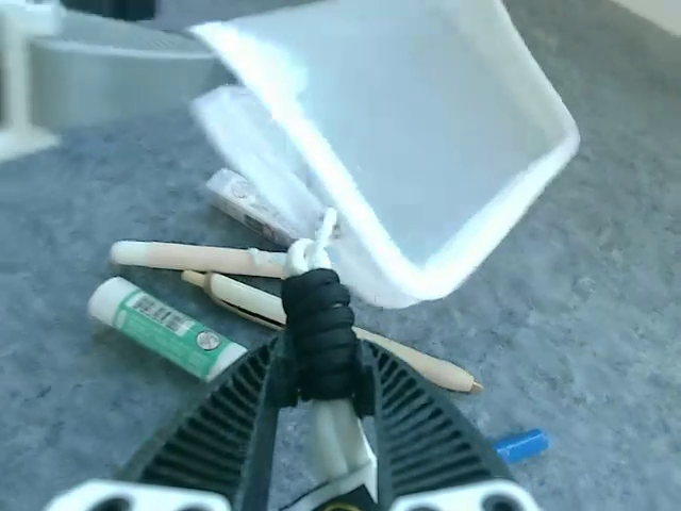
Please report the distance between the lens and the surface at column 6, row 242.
0.224 metres.
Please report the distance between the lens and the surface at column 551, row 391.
0.223 metres.
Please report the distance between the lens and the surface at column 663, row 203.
0.292 metres.
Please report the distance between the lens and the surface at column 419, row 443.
0.085 metres.
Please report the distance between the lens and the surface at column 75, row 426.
0.190 metres.
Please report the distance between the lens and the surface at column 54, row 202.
0.238 metres.
